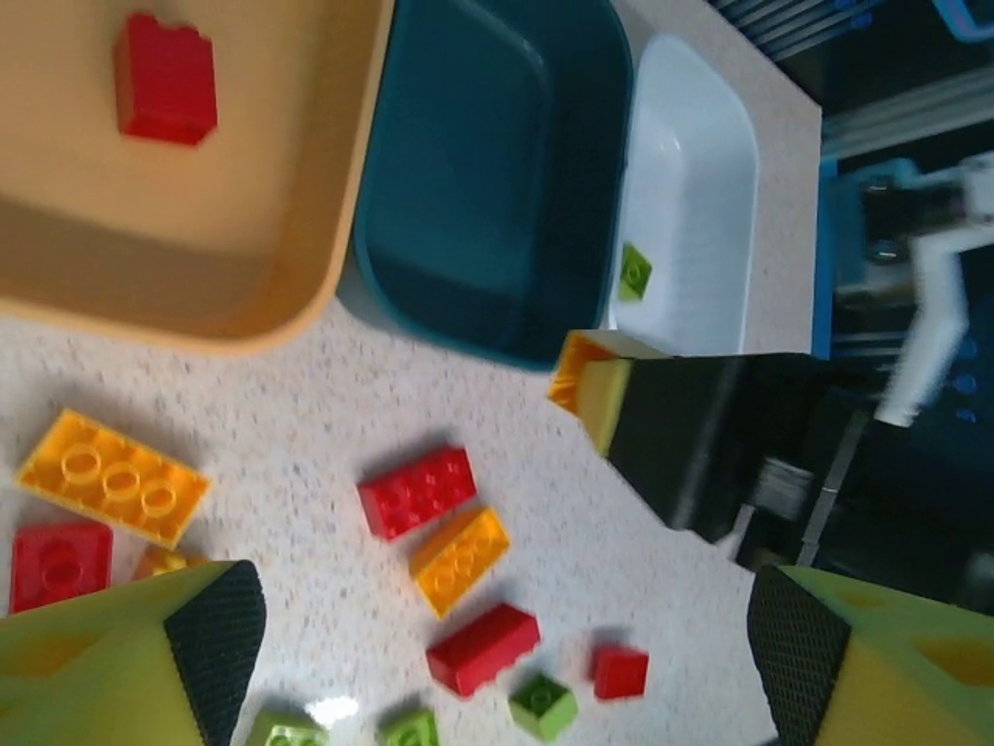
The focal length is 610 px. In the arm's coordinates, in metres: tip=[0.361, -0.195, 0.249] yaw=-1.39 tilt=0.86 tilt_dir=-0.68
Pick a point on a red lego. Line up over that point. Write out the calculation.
Red lego: pixel (163, 66)
Where the gripper would land: (174, 469)
Gap right in the picture ≈ -0.012 m
Gap up in the picture ≈ 0.165 m
Picture right, in the arm's axes = (cos(yaw), sin(yaw)) = (cos(-1.39), sin(-1.39)) = (0.180, -0.984)
Picture up, in the arm's axes = (-sin(yaw), cos(yaw)) = (0.984, 0.180)
Move = gap right × picture right + gap up × picture up = -0.012 × (0.180, -0.984) + 0.165 × (0.984, 0.180) = (0.160, 0.042) m
New position = tip + move = (0.361, -0.195) + (0.160, 0.042) = (0.521, -0.153) m
Length of the move = √(0.160² + 0.042²) = 0.165 m
Already lined up (within 0.02 m)? 0.165 ≥ 0.02, so no
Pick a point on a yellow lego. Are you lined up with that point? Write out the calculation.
Yellow lego: pixel (84, 467)
Where the gripper would land: (174, 469)
Gap right in the picture ≈ -0.032 m
Gap up in the picture ≈ 0.003 m
Picture right, in the arm's axes = (cos(yaw), sin(yaw)) = (cos(-1.39), sin(-1.39)) = (0.180, -0.984)
Picture up, in the arm's axes = (-sin(yaw), cos(yaw)) = (0.984, 0.180)
Move = gap right × picture right + gap up × picture up = -0.032 × (0.180, -0.984) + 0.003 × (0.984, 0.180) = (-0.003, 0.032) m
New position = tip + move = (0.361, -0.195) + (-0.003, 0.032) = (0.358, -0.163) m
Length of the move = √((-0.003)² + 0.032²) = 0.032 m
Lined up (within 0.02 m)? 0.032 ≥ 0.02, so no
